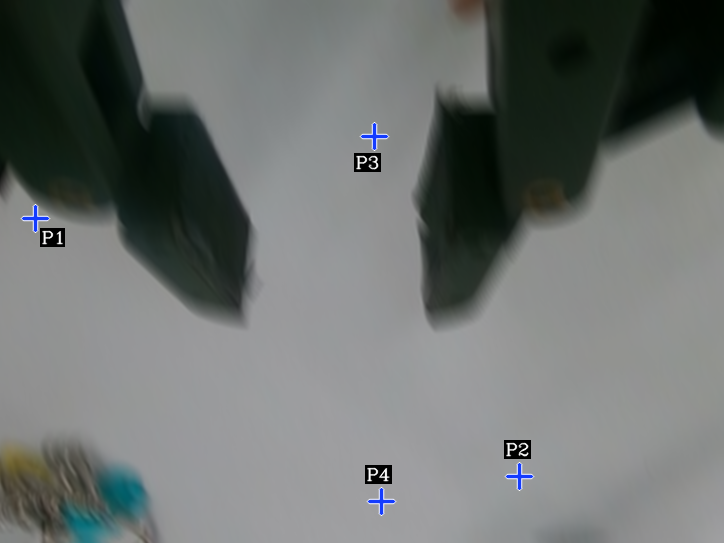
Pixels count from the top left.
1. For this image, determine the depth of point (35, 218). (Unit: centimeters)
20.0
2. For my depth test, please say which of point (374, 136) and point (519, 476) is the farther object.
point (519, 476)
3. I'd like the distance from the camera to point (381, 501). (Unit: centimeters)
22.6
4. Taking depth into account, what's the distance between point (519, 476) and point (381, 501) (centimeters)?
6.4
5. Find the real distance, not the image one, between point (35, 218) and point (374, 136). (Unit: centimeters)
14.3
